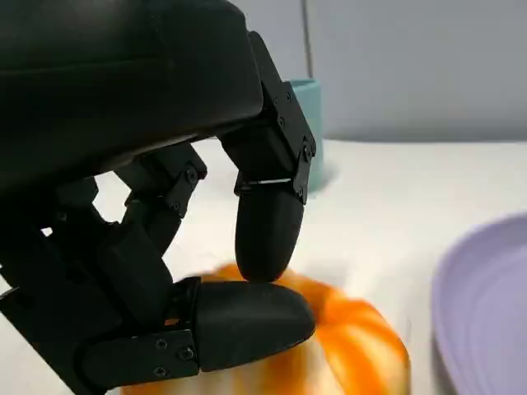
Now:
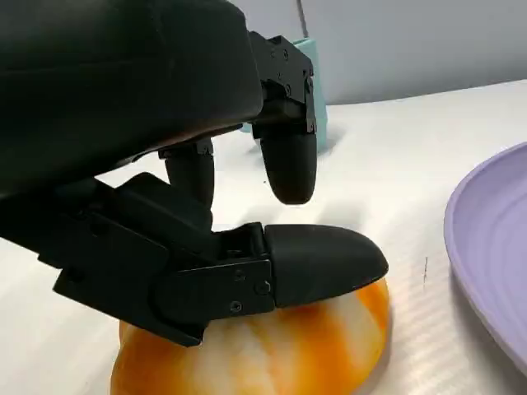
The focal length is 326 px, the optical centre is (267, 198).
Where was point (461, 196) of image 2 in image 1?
[448, 265]
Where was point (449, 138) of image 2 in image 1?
[438, 193]
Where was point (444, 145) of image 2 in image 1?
[433, 199]
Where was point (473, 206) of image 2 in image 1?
[458, 274]
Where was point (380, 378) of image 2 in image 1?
out of view
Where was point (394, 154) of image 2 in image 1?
[385, 202]
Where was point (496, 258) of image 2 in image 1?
[476, 331]
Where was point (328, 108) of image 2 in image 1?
[325, 143]
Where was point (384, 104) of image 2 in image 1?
[379, 148]
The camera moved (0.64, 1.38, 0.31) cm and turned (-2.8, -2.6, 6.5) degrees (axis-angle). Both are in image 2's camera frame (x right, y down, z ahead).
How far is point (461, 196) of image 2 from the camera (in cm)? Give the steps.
Match in image 1: (448, 265)
Lens distortion: small
Corrected for the turn = (448, 265) rotated by (2.8, 2.6, -6.5) degrees = (472, 228)
Shift in y = 228 − 196 = 32 px
Pixels from centre = 228 − 198 = 30 px
Depth = (focal length × move down − pixels from centre × move ahead) / shift = (326 × 1.38 − 30 × 0.31) / 32 = (449.88 − 9.3) / 32 = 440.58 / 32 = 13.8 cm
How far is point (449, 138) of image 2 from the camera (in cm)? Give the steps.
Match in image 1: (438, 193)
Lens distortion: small
Corrected for the turn = (438, 193) rotated by (2.8, 2.6, -6.5) degrees = (455, 156)
Shift in y = 156 − 138 = 18 px
Pixels from centre = 156 − 198 = -42 px
Depth = (focal length × move down − pixels from centre × move ahead) / shift = (326 × 1.38 − (-42) × 0.31) / 18 = (449.88 − (-13.02)) / 18 = 462.9 / 18 = 25.7 cm
